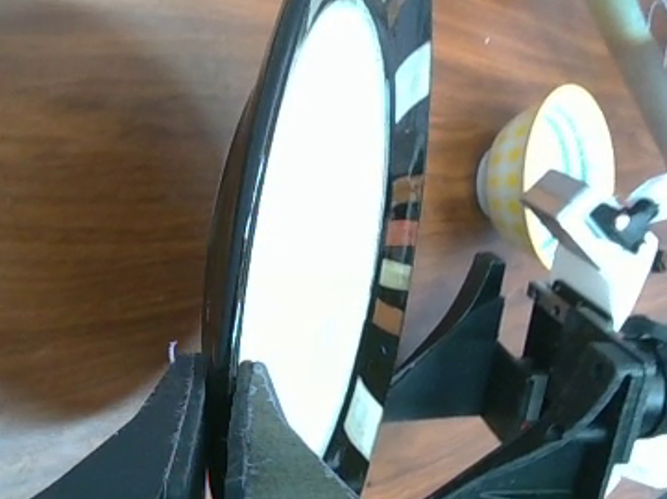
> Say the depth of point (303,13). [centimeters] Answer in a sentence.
Seen from the camera, point (303,13) lies at a depth of 13.4 centimeters.
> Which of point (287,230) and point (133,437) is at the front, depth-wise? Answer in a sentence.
The nearer to the camera, of point (287,230) and point (133,437), is point (133,437).
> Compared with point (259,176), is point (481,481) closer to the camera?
No.
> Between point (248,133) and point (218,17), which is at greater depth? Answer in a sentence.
In terms of distance to the camera, between point (248,133) and point (218,17) the larger belongs to point (218,17).
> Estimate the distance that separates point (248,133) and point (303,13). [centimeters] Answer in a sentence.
Measured in 3D, the distance from point (248,133) to point (303,13) is 2.6 centimeters.
